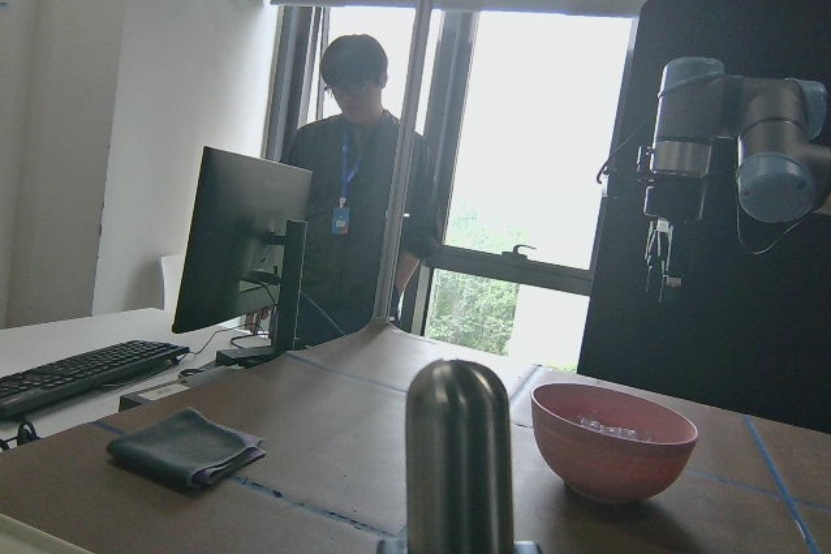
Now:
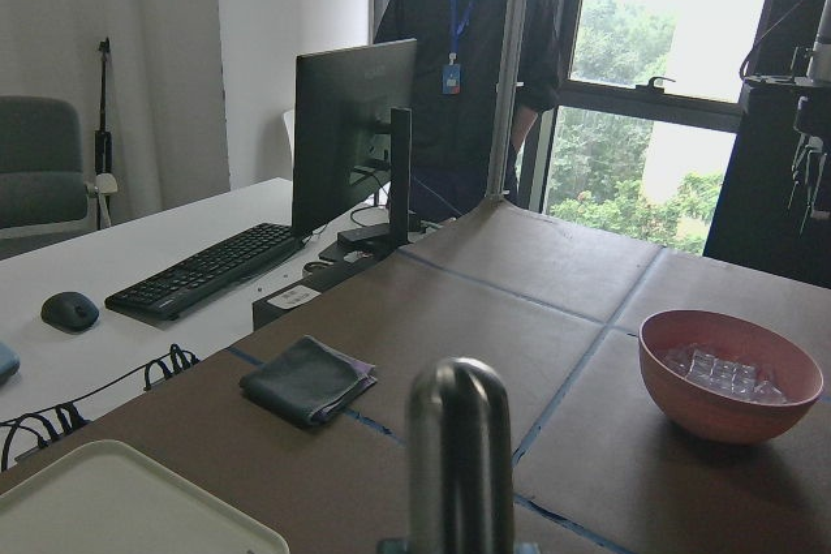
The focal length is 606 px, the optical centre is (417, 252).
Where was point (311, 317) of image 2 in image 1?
[193, 398]
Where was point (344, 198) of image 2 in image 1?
[231, 305]
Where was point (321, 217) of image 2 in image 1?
[206, 319]
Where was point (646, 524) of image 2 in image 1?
out of view
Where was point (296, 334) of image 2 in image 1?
[176, 408]
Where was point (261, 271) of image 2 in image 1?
[128, 381]
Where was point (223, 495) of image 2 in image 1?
[80, 550]
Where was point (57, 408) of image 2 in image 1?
out of view
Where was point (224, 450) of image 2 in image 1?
[84, 509]
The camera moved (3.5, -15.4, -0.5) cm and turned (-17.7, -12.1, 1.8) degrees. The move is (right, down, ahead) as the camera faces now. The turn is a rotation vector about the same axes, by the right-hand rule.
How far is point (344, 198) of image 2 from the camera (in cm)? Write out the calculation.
Match in image 1: (231, 305)
Lens distortion: small
Without the rotation = (231, 305) rotated by (17.7, 12.1, -1.8) degrees = (362, 120)
Disparity in y = 120 - 198 = -78 px
Pixels from centre = 120 - 252 = -132 px
Depth = (focal length · move down - pixels from centre · move ahead) / disparity = (606 · (-15.4) - (-132) · (-0.5)) / (-78) = (-9332.4 - 66) / (-78) = -9398.4 / (-78) = 120.5 cm
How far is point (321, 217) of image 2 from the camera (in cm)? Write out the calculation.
Match in image 1: (206, 319)
Lens distortion: small
Without the rotation = (206, 319) rotated by (17.7, 12.1, -1.8) degrees = (340, 135)
Disparity in y = 135 - 217 = -82 px
Pixels from centre = 135 - 252 = -117 px
Depth = (focal length · move down - pixels from centre · move ahead) / disparity = (606 · (-15.4) - (-117) · (-0.5)) / (-82) = (-9332.4 - 58.5) / (-82) = -9390.9 / (-82) = 114.5 cm
